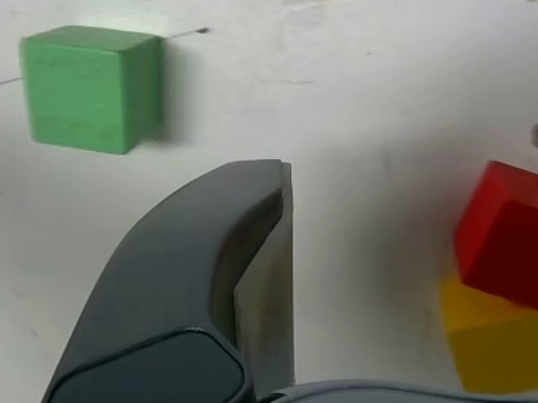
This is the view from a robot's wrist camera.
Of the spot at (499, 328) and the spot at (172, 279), the spot at (172, 279) is higher.
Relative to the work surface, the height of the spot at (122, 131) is 1.6 inches.
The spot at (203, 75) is 0.0 inches above the work surface.
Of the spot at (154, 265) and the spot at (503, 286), the spot at (503, 286) is lower.
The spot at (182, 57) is 0.0 inches above the work surface.
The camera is 9.0 inches above the work surface.
